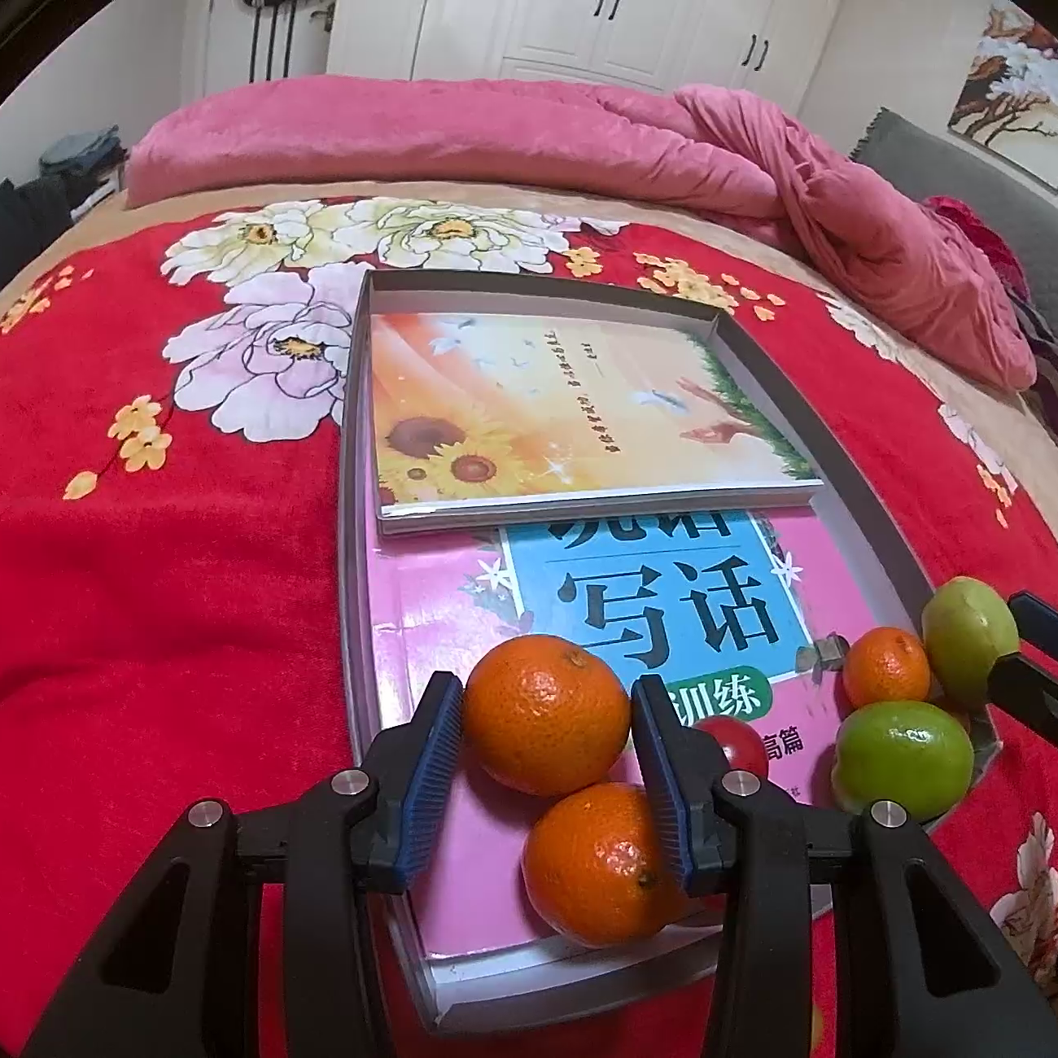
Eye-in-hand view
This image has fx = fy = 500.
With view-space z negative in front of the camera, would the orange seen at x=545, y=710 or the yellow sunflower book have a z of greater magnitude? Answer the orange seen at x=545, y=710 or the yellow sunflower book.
The yellow sunflower book
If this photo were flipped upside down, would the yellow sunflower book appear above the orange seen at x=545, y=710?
No
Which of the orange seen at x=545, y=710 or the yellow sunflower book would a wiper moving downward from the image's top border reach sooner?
The yellow sunflower book
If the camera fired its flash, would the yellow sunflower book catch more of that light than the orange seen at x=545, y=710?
No
